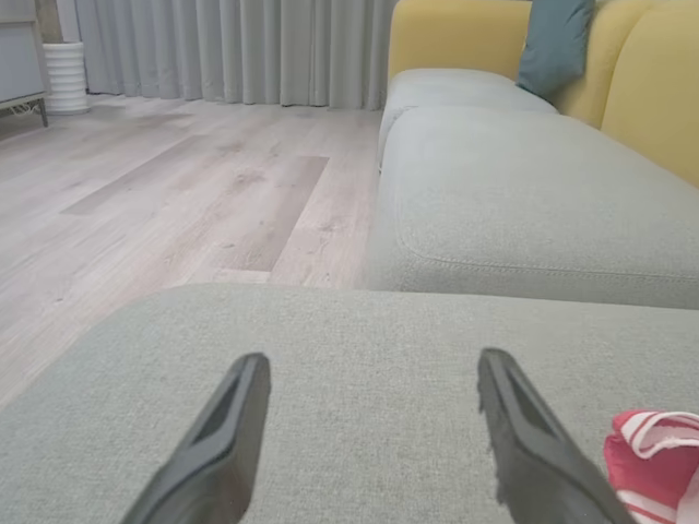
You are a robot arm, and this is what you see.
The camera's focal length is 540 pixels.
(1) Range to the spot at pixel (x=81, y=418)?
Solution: Estimated at 12.3 inches.
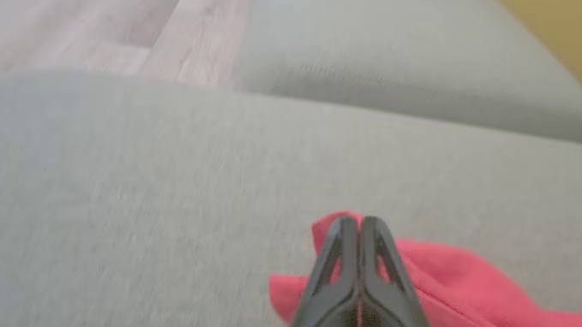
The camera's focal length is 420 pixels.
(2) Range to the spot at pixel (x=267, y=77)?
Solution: Estimated at 22.7 inches.
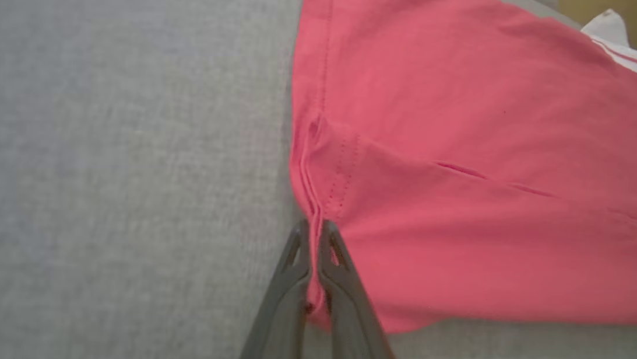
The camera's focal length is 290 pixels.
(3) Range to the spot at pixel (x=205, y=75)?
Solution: Estimated at 5.0 inches.
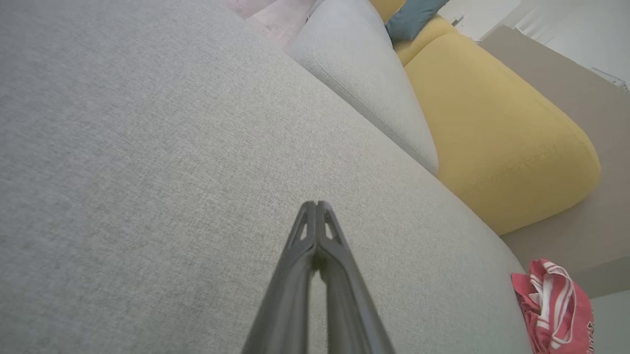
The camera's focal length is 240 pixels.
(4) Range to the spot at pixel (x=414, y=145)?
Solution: Estimated at 27.2 inches.
